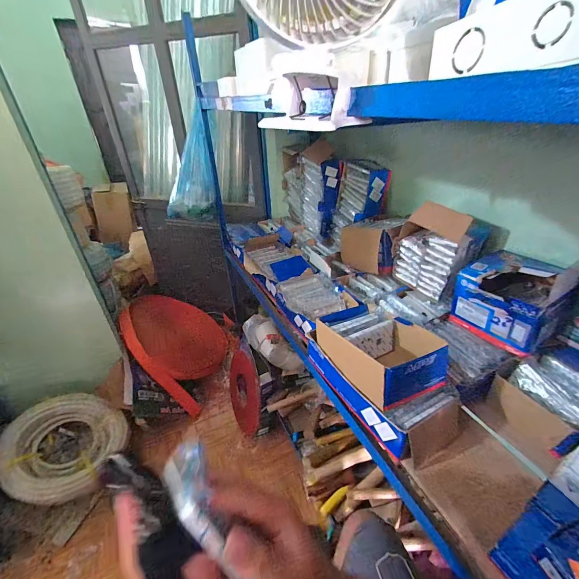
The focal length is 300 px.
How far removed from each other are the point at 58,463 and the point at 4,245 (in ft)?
2.854

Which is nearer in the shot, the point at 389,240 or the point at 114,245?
the point at 389,240

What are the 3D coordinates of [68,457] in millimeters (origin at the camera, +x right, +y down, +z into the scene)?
(-910, 691, 1223)

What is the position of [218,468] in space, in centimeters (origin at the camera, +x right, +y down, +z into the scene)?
(-28.8, 72.8, 120.7)

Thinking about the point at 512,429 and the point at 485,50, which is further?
the point at 512,429

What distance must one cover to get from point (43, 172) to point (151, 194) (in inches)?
47.96

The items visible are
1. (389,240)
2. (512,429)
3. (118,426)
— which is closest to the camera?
(512,429)

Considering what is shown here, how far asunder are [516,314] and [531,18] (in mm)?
483

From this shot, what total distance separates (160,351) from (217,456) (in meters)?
0.550

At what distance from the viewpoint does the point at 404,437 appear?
1.607 ft

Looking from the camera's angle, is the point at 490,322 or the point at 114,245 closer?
the point at 490,322

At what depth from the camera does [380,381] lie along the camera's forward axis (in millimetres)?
470

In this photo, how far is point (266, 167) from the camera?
1.329 m

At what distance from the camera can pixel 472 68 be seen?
26.2 centimetres

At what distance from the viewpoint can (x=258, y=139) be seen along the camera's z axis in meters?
1.263

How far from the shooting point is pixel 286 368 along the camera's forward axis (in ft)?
3.939

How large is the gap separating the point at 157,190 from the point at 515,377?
2284 millimetres

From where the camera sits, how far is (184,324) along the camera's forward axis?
1.596 meters

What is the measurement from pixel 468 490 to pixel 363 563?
9.13 inches

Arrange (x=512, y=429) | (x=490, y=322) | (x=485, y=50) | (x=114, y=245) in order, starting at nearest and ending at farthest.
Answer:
(x=485, y=50) → (x=512, y=429) → (x=490, y=322) → (x=114, y=245)

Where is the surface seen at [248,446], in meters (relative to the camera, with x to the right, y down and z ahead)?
(-0.173, 0.670, 1.266)

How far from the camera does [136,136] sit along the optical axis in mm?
2060

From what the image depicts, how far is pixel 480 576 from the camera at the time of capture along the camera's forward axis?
407 mm
